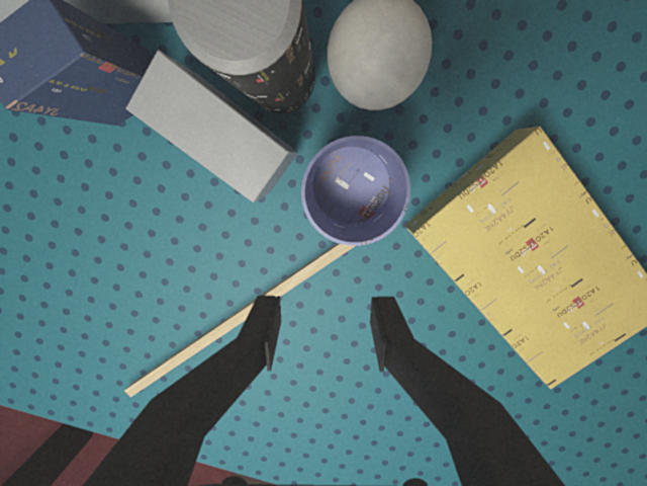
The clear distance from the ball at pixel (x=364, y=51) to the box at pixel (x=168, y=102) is 5.2 centimetres.
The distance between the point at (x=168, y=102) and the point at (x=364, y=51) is 12.3 centimetres.
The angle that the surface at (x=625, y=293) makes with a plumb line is 90°.
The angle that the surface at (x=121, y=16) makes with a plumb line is 0°.
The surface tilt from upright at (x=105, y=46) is 0°.
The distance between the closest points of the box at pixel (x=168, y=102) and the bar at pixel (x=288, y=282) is 7.0 centimetres.
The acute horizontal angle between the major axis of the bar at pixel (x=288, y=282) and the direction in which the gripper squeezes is 36°.
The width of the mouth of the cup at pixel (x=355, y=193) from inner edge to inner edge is 7.0 centimetres.
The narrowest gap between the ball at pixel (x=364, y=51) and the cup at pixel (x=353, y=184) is 2.1 centimetres.
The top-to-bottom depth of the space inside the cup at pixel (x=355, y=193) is 5.1 centimetres.
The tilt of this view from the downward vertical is 15°.
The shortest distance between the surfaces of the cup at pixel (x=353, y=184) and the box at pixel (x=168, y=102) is 1.4 centimetres.
